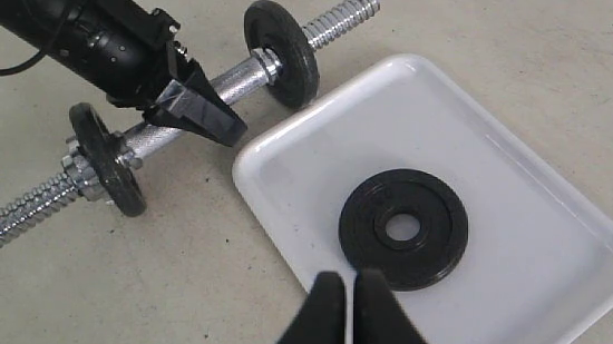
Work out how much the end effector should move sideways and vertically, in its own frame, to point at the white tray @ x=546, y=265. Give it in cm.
Right: 13.3 centimetres and down: 12.5 centimetres
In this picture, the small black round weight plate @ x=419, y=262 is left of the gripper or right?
Right
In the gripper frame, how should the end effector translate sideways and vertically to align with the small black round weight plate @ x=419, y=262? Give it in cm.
Right: 4.7 centimetres and down: 12.1 centimetres
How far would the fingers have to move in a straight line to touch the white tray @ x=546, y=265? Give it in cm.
~29.0 centimetres
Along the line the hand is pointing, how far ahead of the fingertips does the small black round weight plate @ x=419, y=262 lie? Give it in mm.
~222 millimetres
